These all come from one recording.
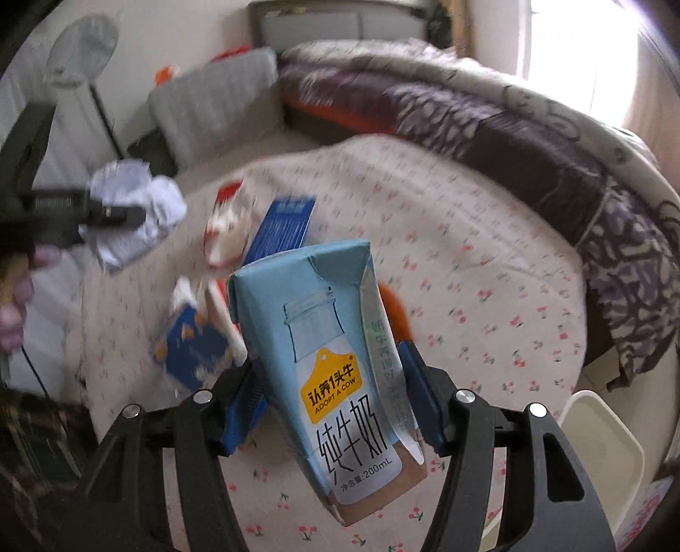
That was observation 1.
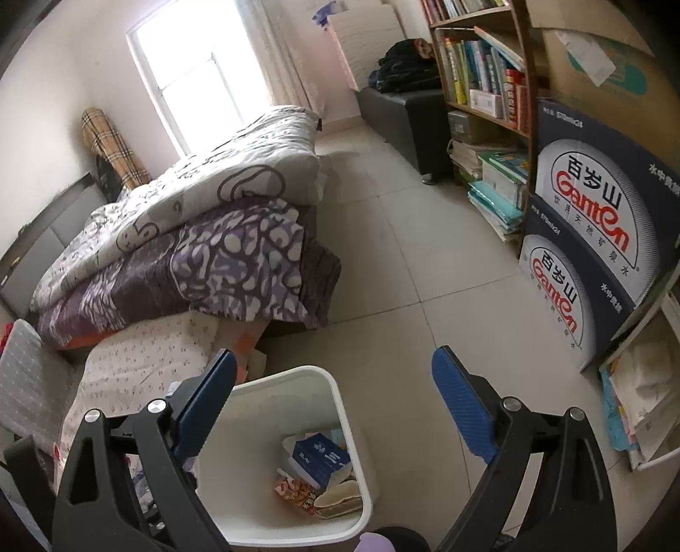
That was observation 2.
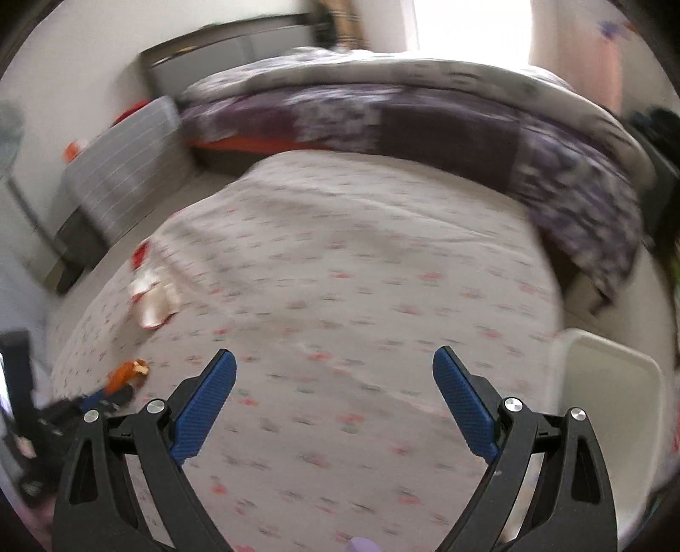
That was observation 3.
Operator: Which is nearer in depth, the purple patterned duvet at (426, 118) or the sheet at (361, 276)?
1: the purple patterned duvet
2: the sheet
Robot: 2
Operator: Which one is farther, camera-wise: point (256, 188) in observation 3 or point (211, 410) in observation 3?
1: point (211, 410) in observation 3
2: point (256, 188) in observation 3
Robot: 2
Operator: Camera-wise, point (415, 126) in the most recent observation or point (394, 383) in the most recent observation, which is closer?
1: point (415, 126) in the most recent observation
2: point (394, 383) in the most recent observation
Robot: 2
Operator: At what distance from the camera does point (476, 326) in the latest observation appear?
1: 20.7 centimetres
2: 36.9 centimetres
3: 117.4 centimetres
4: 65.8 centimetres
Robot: 1
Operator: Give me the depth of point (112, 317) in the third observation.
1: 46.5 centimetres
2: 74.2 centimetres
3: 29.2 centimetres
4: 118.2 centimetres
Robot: 3
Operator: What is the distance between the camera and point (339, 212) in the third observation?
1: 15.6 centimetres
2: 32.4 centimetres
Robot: 2
